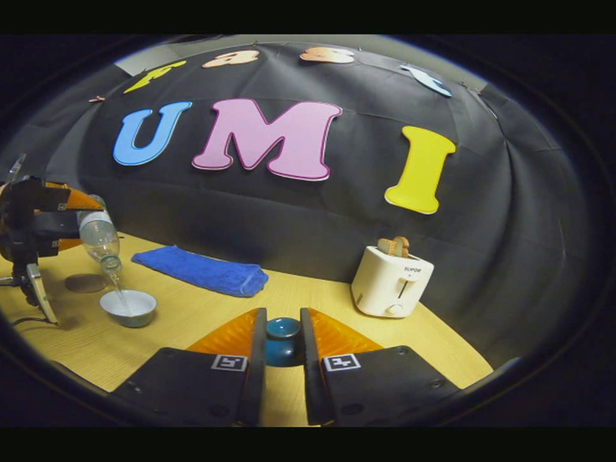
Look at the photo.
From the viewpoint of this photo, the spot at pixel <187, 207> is 48.3 cm away.
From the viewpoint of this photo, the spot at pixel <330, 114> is 41.8 cm away.
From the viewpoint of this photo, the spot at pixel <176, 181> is 45.7 cm away.
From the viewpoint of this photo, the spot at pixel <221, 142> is 43.3 cm away.
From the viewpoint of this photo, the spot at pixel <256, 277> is 43.2 cm away.
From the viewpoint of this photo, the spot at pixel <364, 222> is 49.3 cm away.
